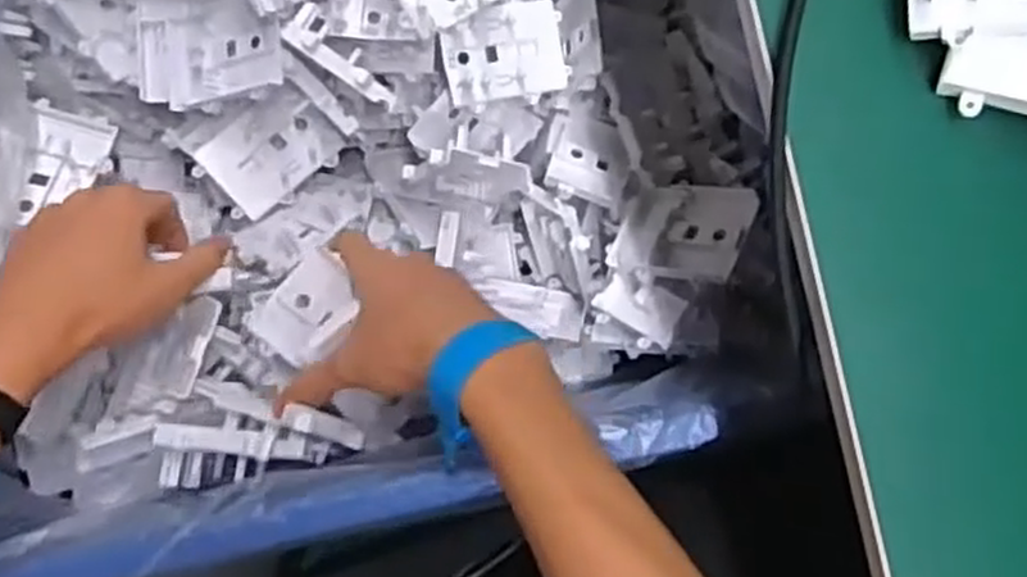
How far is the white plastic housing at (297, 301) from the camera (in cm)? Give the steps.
Edge pixels: (345, 270), (268, 351)
True span ≈ 6.3 cm
Apparent span = √((345 − 268)² + (351 − 270)²) = 112 px
Focal length ≈ 960 px
Depth = focal length × true span / apparent span = 960 × 6.3 / 112 = 54.0 cm
